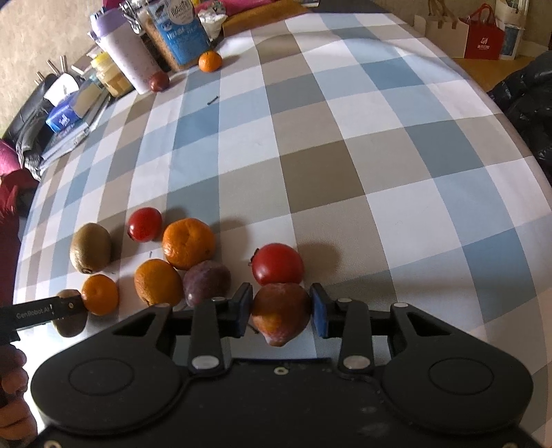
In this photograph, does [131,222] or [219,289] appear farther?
[131,222]

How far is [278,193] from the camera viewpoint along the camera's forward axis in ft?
0.726

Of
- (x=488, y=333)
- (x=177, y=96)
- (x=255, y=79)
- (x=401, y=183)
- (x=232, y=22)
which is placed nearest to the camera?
(x=488, y=333)

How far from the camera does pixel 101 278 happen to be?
20.4 centimetres

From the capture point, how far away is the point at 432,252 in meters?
0.169

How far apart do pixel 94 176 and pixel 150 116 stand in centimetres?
13.2

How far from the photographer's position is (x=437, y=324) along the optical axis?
6.9cm

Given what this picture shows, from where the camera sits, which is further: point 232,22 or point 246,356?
point 232,22

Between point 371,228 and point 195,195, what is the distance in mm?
167

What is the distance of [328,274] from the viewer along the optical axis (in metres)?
0.183

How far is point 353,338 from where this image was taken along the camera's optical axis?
0.068 meters

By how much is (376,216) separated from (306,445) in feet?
0.587

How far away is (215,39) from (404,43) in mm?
346

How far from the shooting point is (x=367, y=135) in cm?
22.5

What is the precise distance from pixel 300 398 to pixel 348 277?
14.0cm

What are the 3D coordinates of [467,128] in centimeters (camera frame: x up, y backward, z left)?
(10.1, -20.1, -19.2)

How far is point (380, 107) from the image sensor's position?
236 mm

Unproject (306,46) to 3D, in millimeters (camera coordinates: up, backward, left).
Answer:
(265, -312, -36)

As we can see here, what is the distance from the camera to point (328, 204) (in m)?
0.205

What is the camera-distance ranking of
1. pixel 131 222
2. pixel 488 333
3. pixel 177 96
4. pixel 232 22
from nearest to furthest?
1. pixel 488 333
2. pixel 131 222
3. pixel 177 96
4. pixel 232 22

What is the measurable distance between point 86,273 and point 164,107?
26.8cm

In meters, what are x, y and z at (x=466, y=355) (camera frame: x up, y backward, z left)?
(-0.035, -0.049, -0.050)

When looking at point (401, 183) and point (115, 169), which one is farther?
point (115, 169)
